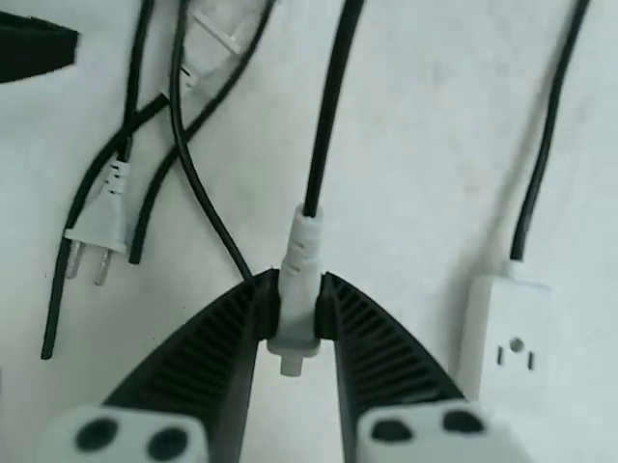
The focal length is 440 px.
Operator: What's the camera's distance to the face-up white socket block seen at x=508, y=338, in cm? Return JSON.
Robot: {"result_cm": 17.8}
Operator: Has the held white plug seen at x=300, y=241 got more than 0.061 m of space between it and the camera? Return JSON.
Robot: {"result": true}
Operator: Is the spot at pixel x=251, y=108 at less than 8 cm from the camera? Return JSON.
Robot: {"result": false}
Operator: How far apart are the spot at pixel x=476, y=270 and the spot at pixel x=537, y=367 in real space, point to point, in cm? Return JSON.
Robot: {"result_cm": 4.5}
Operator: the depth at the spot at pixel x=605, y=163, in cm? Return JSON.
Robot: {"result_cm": 19.2}
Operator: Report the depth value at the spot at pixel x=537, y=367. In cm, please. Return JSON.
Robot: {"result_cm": 17.8}
